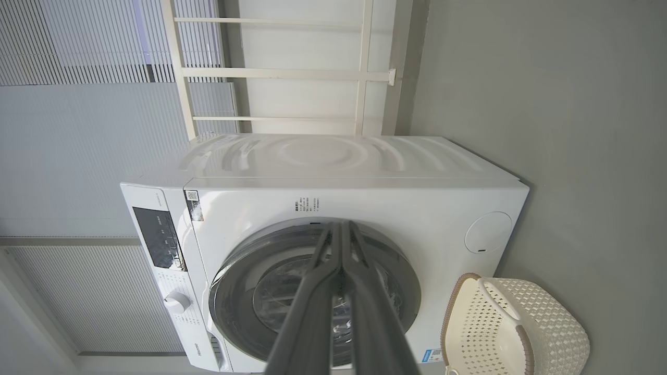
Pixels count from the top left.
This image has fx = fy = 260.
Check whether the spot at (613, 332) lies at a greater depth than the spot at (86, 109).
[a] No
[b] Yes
[a] No

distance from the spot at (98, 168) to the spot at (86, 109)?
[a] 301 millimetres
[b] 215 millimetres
[a] 301 millimetres

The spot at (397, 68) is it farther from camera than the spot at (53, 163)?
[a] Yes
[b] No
[b] No

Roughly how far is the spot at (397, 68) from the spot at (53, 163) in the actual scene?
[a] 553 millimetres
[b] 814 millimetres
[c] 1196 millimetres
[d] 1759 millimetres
[d] 1759 millimetres

